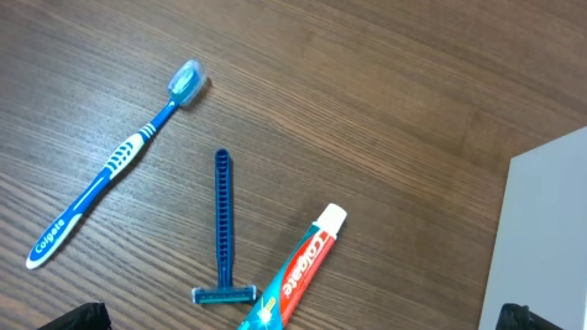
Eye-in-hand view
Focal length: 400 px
Looking at the spot at pixel column 103, row 156 and the spot at pixel column 574, row 66, the camera sits closer to the spot at pixel column 103, row 156.
The range from the camera to the spot at pixel column 313, row 304 is thirty centimetres.
The straight-line distance between the spot at pixel column 67, row 55 and the spot at pixel column 21, row 157 is nine centimetres.
Measured point to point, the spot at pixel column 103, row 156 and the spot at pixel column 313, row 304 are nineteen centimetres apart.
Relative to the camera, the spot at pixel column 139, row 85 sits at a depth of thirty-three centimetres.
The depth of the spot at pixel column 46, row 56 is thirty-two centimetres.
The estimated distance from the spot at pixel column 46, row 56 to the spot at pixel column 139, row 85 is seven centimetres.
